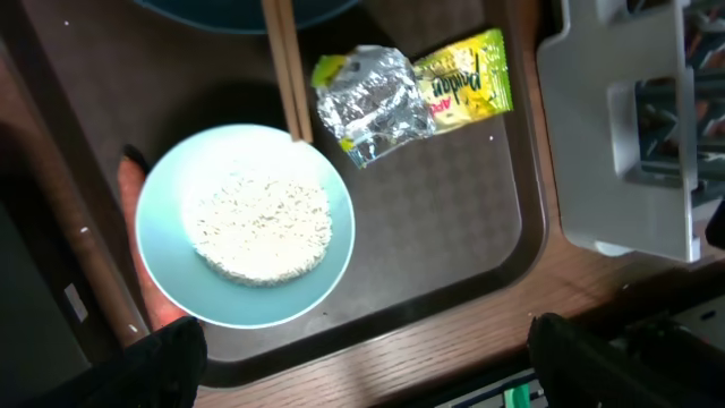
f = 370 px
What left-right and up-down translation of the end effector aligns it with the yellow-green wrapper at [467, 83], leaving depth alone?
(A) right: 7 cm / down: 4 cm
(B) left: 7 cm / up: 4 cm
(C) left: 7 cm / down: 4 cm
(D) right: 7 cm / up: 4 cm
D
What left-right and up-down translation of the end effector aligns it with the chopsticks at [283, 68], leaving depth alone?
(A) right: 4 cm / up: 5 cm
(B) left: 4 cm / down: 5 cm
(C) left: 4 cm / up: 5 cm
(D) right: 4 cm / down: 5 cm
C
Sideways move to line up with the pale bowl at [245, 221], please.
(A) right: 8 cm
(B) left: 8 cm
B
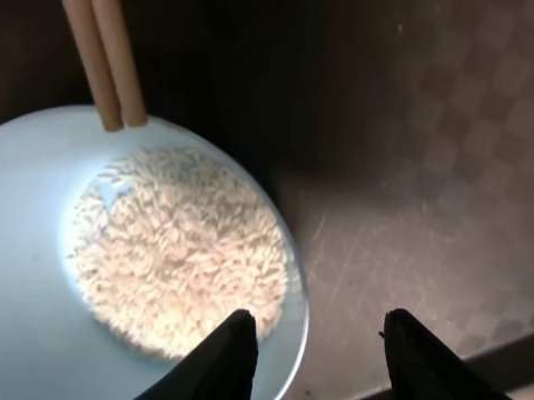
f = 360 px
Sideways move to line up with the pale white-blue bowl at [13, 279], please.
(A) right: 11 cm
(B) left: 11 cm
B
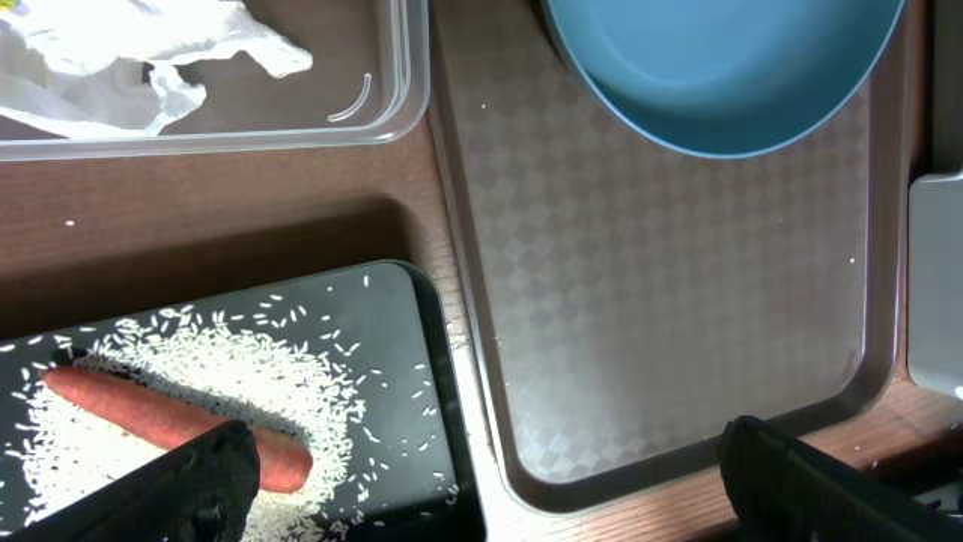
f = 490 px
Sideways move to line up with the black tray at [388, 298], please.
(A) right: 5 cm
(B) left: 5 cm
B
